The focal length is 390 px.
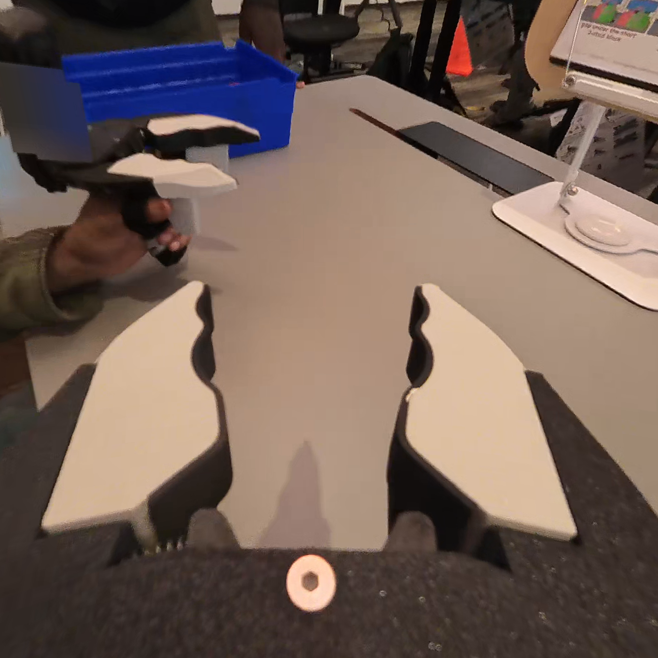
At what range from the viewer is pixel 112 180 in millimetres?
260

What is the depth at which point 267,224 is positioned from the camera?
464mm

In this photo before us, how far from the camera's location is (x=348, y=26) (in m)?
2.221

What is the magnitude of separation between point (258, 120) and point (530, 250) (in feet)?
1.330

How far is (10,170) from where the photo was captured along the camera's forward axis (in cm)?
51.0

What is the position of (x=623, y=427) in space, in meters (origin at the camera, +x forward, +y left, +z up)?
(0.316, -0.228, -0.075)

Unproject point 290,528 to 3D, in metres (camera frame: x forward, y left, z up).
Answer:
(0.252, 0.025, -0.125)

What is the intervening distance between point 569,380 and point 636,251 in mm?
239

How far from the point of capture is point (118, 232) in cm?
30.8

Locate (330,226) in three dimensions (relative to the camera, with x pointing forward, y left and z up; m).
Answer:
(0.470, 0.000, 0.126)

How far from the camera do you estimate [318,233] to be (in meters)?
0.460

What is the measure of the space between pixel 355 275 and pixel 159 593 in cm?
38.0

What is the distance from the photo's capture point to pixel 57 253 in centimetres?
31.8

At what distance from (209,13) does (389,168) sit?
24.61 inches

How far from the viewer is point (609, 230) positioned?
48.0 cm

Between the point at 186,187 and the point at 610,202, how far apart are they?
575mm

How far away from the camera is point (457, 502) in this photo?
0.066 metres
